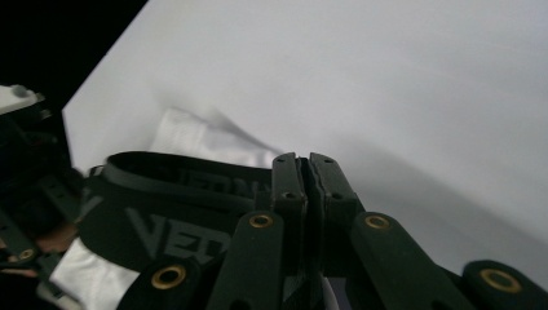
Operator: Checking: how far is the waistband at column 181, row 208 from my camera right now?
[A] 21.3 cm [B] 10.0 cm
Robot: B
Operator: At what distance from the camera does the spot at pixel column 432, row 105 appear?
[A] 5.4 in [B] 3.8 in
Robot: A
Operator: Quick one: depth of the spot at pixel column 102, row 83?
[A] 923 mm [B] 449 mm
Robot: B
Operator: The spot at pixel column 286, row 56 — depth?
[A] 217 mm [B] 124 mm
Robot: A
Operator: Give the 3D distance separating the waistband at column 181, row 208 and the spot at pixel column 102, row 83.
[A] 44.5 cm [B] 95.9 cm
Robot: A
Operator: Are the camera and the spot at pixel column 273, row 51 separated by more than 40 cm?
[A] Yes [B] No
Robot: B
